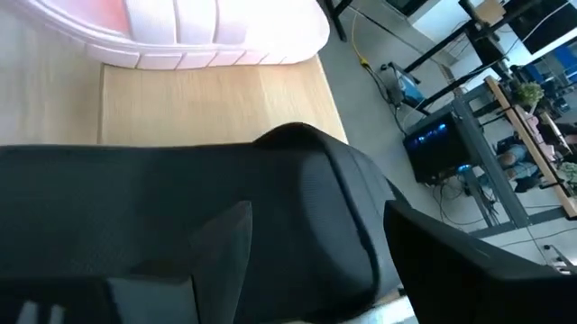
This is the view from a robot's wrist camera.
more remote of the spot at pixel (540, 29) and the spot at pixel (123, 137): The spot at pixel (540, 29)
the spot at pixel (344, 77) camera range: 2.69 meters
nearer of the spot at pixel (333, 103) and the spot at pixel (480, 80): The spot at pixel (333, 103)
the spot at pixel (368, 99) farther than the spot at pixel (185, 115) by: 2.64 meters
